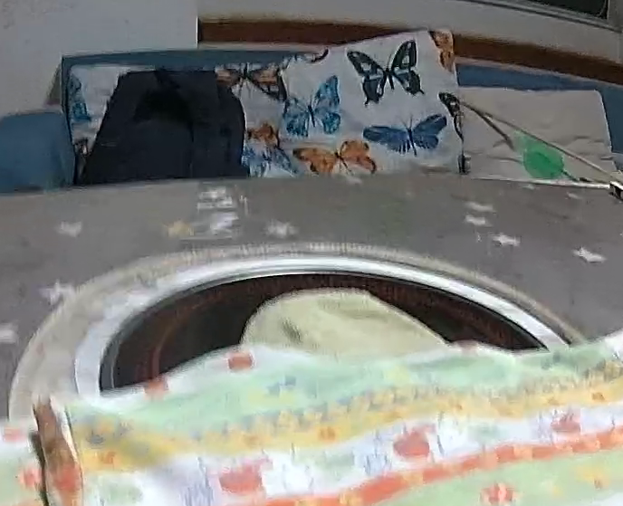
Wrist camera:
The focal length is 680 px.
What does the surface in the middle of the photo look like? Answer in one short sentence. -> It is a grey surface with white stars and a large round dark area with a pale rim.
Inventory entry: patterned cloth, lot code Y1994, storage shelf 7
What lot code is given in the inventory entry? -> Y1994
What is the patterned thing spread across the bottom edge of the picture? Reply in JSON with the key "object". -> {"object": "cloth"}
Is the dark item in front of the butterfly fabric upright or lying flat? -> Propped upright
Okay, the blue sofa @ (15,155) versus the point @ (369,109): which one's closer to the camera? Answer in a sentence. -> Of the two, the blue sofa @ (15,155) and the point @ (369,109), the one nearest the camera is the blue sofa.
